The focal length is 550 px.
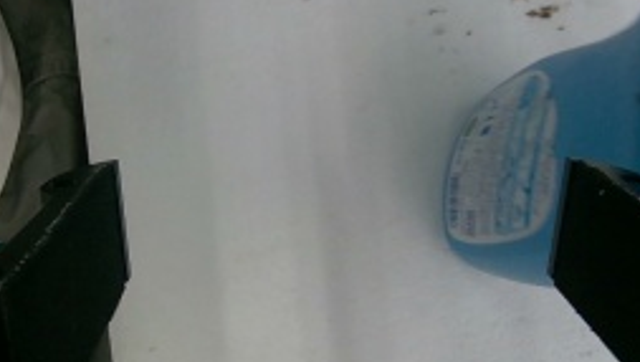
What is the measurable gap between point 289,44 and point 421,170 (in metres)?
0.09

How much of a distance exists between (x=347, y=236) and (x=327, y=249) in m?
0.01

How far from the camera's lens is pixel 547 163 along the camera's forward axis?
0.17 meters

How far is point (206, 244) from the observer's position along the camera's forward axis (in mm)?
267

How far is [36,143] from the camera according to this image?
1.002 feet

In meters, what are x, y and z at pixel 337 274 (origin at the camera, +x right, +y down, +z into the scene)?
(0.008, 0.045, 0.269)

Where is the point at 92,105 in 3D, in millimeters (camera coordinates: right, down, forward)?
(-116, -38, 269)

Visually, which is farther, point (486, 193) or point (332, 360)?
point (332, 360)

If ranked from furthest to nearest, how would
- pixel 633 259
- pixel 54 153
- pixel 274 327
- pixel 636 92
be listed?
pixel 54 153
pixel 274 327
pixel 636 92
pixel 633 259

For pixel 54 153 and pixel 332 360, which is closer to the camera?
pixel 332 360

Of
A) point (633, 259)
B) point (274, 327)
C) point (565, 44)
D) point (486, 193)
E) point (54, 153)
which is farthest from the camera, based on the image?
point (54, 153)

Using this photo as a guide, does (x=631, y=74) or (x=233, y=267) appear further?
(x=233, y=267)

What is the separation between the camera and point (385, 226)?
272mm

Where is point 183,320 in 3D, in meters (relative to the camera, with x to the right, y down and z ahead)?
(-0.066, 0.067, 0.263)

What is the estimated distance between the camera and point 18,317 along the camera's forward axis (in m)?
0.06

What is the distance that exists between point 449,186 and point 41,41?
251mm

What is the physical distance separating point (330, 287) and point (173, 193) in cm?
8.9

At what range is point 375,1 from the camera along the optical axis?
0.28 meters

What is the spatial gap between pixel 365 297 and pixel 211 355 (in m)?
0.08

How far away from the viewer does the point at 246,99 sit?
274mm

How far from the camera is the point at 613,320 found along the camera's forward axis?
0.291 feet

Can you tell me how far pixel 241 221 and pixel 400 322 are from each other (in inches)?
3.55

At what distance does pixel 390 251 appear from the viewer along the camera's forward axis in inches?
10.67
